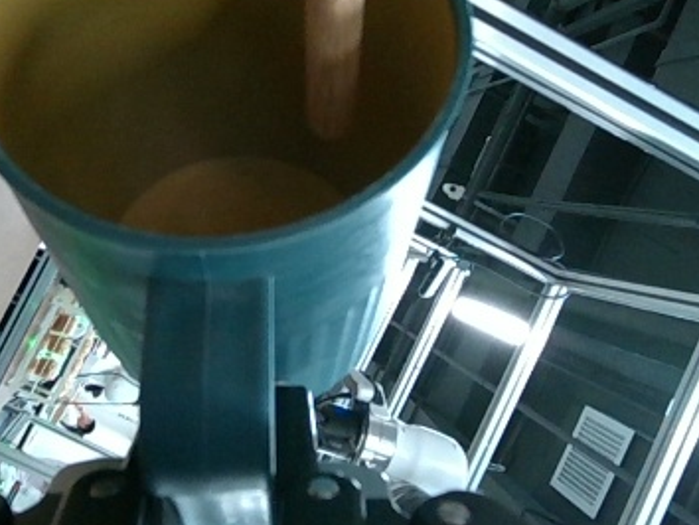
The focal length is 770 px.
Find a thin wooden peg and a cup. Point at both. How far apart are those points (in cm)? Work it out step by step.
Thin wooden peg: pixel (332, 20), depth ≈ 13.6 cm
Cup: pixel (216, 220), depth ≈ 18.2 cm
Difference in the image plane ≈ 4.6 cm
Depth difference = 18.2 − 13.6 = 4.6 cm
Distance = √(difference in the image plane² + depth difference²) = √(4.6² + 4.6²) = 6.5 cm
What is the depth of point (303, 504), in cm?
11.2
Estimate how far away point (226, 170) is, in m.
0.19
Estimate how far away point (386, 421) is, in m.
1.17
